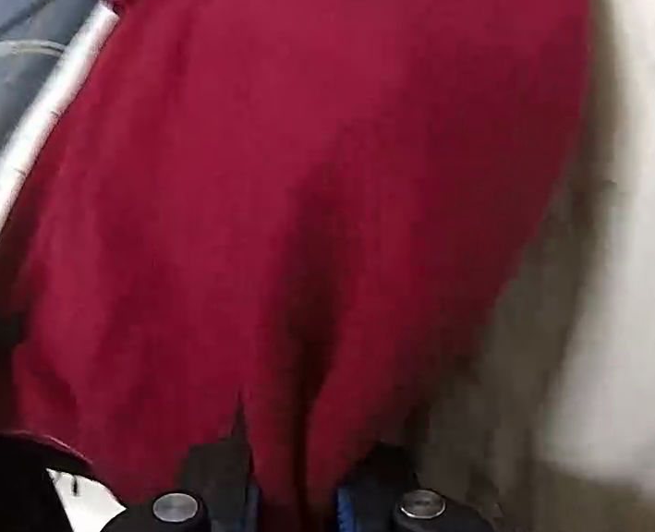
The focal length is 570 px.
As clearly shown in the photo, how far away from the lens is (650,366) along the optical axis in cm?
11.1

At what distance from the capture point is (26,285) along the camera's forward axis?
296 millimetres

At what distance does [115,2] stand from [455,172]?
0.379 metres

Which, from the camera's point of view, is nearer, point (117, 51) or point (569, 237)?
point (569, 237)

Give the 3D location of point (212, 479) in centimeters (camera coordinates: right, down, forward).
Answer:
(-1.9, 3.6, 9.0)

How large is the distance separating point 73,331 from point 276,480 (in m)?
0.172

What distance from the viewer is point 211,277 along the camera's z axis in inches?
7.60

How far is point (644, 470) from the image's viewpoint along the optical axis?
4.17 inches

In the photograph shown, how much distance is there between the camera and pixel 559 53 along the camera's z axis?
129 millimetres

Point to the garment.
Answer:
(324, 134)

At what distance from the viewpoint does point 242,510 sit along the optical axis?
0.082 m

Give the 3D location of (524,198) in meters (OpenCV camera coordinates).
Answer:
(0.045, -0.015, 0.124)

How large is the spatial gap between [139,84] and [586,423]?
27.2cm

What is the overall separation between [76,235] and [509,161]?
8.42 inches

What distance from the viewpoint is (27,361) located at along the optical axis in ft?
0.871

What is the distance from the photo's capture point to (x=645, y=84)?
0.127m

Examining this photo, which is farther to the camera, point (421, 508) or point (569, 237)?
point (569, 237)

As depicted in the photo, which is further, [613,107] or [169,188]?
[169,188]
